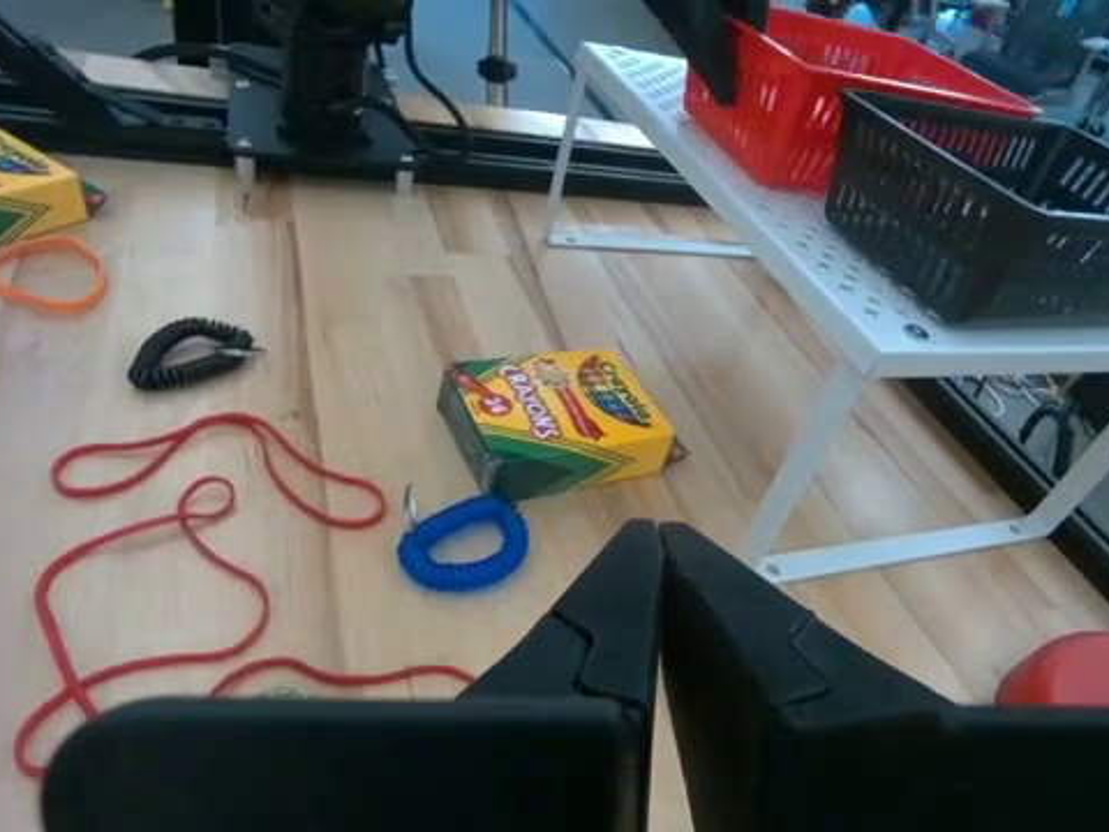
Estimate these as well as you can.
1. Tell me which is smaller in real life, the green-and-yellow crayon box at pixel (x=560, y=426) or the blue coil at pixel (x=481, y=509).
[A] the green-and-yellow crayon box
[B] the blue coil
[B]
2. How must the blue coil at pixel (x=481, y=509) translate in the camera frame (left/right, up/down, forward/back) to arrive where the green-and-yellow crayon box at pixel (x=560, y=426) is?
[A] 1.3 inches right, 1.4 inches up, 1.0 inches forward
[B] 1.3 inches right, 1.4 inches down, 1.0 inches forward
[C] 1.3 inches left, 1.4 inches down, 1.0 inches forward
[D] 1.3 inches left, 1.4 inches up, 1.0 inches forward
[A]
